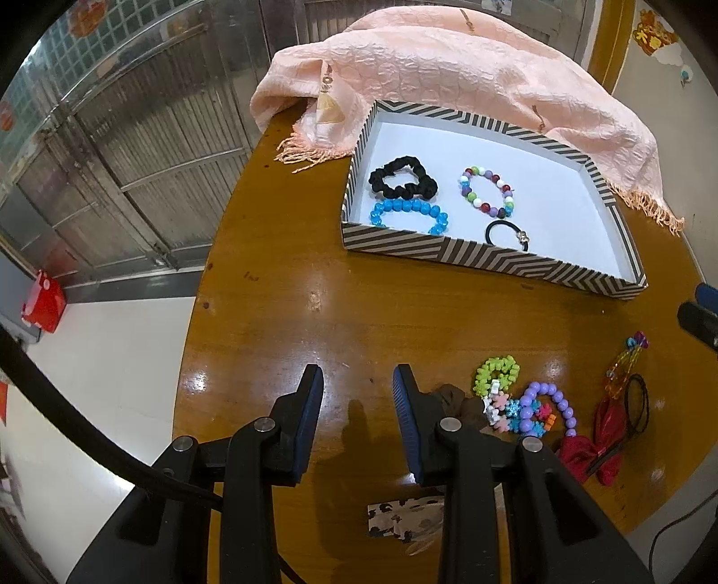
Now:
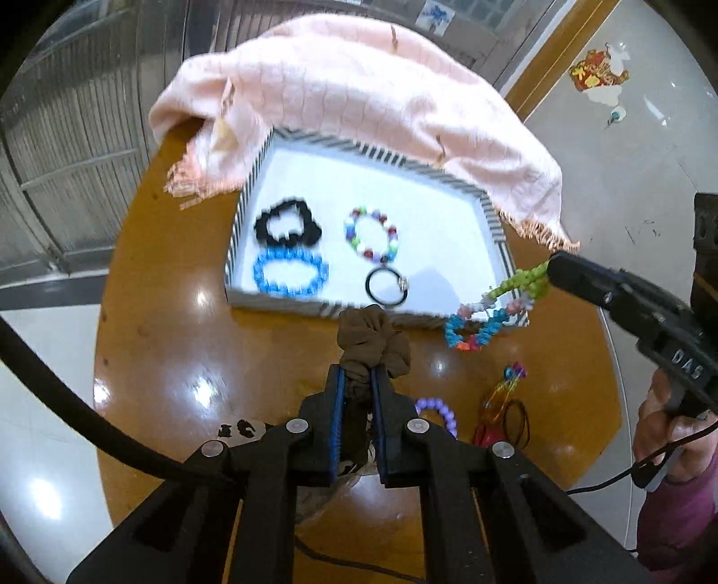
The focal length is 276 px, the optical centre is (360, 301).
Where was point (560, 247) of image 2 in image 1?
[667, 222]
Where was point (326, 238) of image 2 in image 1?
[442, 193]
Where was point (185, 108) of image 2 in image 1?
[286, 90]
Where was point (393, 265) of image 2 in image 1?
[511, 220]
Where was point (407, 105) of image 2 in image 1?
[497, 75]
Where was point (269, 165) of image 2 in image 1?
[377, 133]
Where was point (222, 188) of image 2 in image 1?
[333, 154]
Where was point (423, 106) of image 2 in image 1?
[513, 77]
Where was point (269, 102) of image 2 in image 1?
[367, 80]
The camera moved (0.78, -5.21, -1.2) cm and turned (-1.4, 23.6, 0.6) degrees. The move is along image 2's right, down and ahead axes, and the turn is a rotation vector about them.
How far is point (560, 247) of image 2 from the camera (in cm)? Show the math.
Same point in image 1: (667, 222)
Lens distortion: too large to triangulate
Depth ≈ 48.3 cm
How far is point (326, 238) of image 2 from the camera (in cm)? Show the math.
Same point in image 1: (442, 193)
Lens distortion: too large to triangulate
Depth ≈ 27.8 cm
